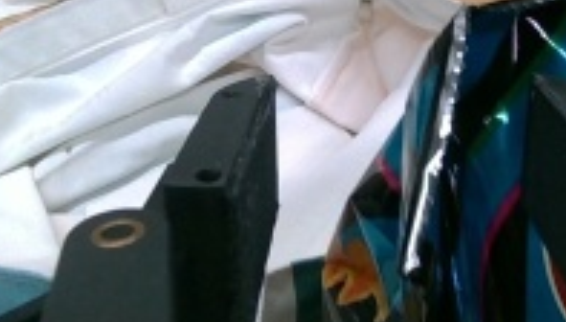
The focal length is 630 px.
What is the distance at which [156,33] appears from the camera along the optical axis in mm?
365

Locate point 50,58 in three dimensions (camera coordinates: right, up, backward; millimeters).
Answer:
(-130, 58, -358)

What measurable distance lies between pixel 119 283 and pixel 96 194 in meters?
0.293

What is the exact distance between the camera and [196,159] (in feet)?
0.269

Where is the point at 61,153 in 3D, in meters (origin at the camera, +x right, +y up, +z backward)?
(-0.117, 0.005, -0.345)

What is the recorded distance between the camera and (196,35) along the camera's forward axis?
0.362m

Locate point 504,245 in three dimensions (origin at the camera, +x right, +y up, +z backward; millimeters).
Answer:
(37, -14, -105)

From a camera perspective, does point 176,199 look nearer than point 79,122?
Yes

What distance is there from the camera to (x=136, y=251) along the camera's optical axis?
0.068 m

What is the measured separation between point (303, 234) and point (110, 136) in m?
0.152

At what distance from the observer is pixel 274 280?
0.201 meters

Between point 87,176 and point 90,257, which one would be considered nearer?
point 90,257

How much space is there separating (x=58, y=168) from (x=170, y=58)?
3.27 inches

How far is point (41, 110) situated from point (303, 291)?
211mm

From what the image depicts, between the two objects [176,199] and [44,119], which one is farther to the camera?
[44,119]

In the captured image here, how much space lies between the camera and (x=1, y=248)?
0.973 feet

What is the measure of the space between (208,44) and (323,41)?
7.3cm

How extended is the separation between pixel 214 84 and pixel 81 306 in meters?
0.325

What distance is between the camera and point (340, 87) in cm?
38.7

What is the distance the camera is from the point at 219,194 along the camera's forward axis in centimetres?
7.6

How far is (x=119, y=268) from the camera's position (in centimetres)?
6.6
